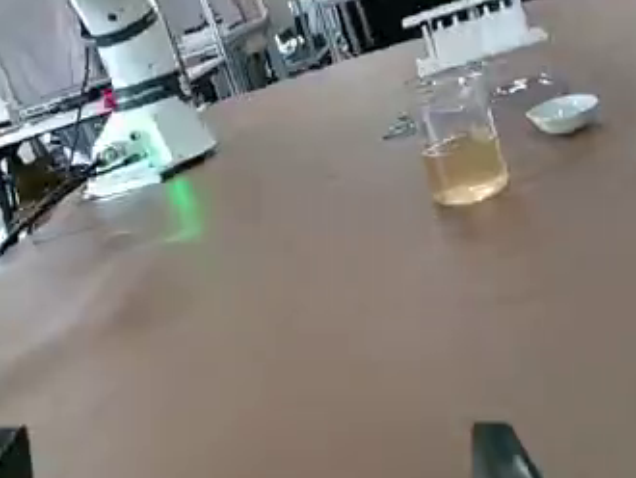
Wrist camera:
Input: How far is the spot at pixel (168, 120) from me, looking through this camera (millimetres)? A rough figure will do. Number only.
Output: 1162
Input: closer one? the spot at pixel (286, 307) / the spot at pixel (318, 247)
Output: spot at pixel (286, 307)
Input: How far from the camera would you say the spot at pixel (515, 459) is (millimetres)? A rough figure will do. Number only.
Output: 140
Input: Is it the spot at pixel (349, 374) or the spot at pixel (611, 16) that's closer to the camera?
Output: spot at pixel (349, 374)
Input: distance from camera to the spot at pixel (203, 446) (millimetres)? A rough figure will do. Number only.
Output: 437
